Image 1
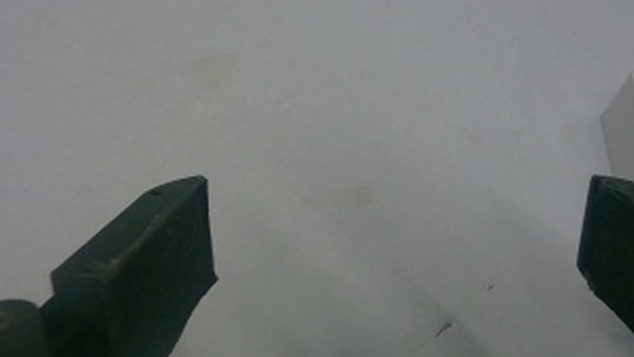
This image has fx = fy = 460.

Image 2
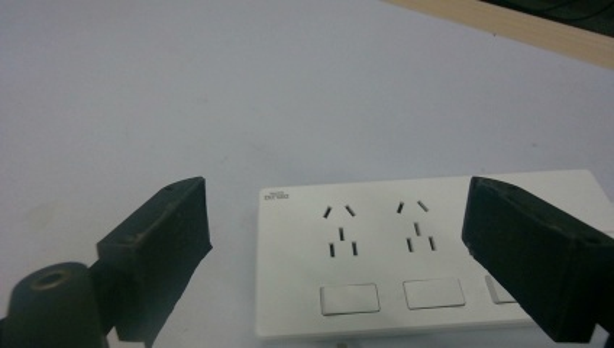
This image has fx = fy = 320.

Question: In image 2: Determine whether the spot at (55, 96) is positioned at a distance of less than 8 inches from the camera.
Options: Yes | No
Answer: No

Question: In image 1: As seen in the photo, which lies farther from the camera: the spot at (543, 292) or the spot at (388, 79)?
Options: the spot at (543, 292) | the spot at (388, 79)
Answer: the spot at (388, 79)

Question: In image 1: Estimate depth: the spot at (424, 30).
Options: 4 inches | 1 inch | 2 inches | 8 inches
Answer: 8 inches

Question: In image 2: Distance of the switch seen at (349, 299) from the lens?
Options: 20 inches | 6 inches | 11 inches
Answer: 6 inches

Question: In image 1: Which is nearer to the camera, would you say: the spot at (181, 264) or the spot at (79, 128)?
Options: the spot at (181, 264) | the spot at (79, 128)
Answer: the spot at (181, 264)

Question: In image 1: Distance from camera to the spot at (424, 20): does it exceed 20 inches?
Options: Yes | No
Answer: No

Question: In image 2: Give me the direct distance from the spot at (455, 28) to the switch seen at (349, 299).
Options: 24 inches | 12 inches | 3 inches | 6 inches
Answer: 12 inches

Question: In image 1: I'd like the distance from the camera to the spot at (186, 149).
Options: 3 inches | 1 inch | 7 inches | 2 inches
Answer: 7 inches

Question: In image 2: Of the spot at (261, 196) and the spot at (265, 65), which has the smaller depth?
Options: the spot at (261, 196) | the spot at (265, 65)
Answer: the spot at (261, 196)

